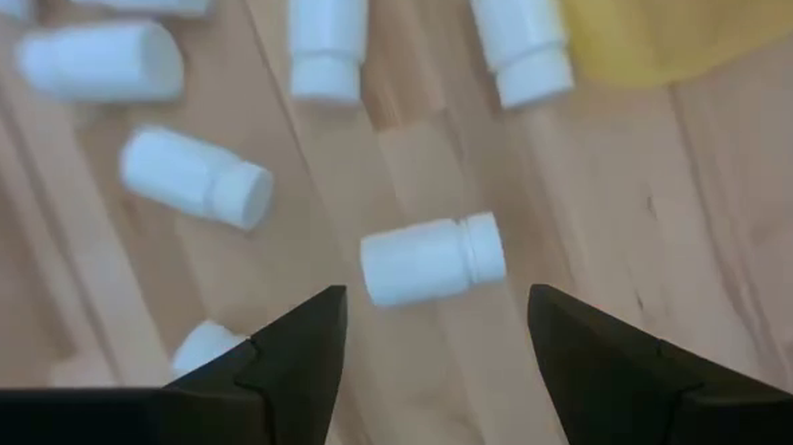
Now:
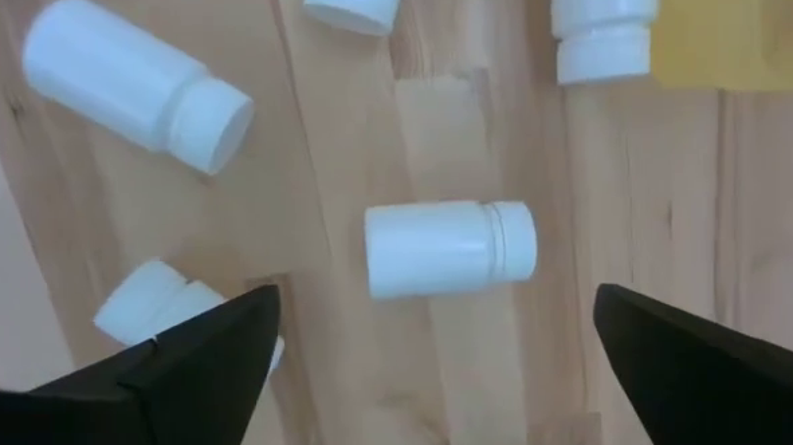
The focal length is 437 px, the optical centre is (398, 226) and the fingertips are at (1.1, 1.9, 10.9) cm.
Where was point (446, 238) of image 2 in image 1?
[423, 252]
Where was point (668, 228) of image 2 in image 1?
[651, 213]
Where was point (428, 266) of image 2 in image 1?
[413, 276]
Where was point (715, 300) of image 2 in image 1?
[724, 278]
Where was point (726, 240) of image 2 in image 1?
[717, 217]
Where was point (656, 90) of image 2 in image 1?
[604, 95]
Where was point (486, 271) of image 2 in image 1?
[464, 275]
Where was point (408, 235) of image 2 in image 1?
[393, 253]
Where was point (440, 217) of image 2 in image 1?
[418, 236]
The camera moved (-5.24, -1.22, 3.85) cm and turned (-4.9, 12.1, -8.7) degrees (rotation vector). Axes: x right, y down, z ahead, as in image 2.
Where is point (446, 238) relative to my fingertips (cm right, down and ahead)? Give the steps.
In image 1: (423, 252)
Lens distortion: small
With the camera's turn undone = (423, 252) rotated by (4.9, -12.1, 8.7) degrees = (329, 211)
Parallax in x = 329 − 446 = -117 px
Pixels from centre = 329 − 398 = -69 px
Depth = (focal length × move right − pixels from centre × move ahead) / parallax = (437 × (-5.24) − (-69) × 3.85) / (-117) = (-2289.88 − (-265.65)) / (-117) = -2024.23 / (-117) = 17.3 cm
Right of the camera = (x − centre x) × depth / focal length = (446 − 398) × 17.3 / 437 = 1.9 cm
Down from the camera = (y − centre y) × depth / focal length = (238 − 226) × 17.3 / 437 = 0.5 cm
From the fingertips = (right, down, depth) − fingertips = (1.9, 0.5, 17.3) − (1.1, 1.9, 10.9) = (0.8, -1.4, 6.4) cm
Between the fingers? no
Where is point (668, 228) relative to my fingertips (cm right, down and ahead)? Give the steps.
In image 1: (651, 213)
Lens distortion: small
With the camera's turn undone = (651, 213) rotated by (4.9, -12.1, 8.7) degrees = (542, 207)
Parallax in x = 542 − 668 = -126 px
Pixels from centre = 542 − 398 = 144 px
Depth = (focal length × move right − pixels from centre × move ahead) / parallax = (437 × (-5.24) − 144 × 3.85) / (-126) = (-2289.88 − 554.4) / (-126) = -2844.28 / (-126) = 22.6 cm
Right of the camera ≈ 14.2 cm
Down from the camera ≈ 0.1 cm
From the fingertips = (right, down, depth) − fingertips = (14.2, 0.1, 22.6) − (1.1, 1.9, 10.9) = (13.1, -1.8, 11.7) cm
Between the fingers? no
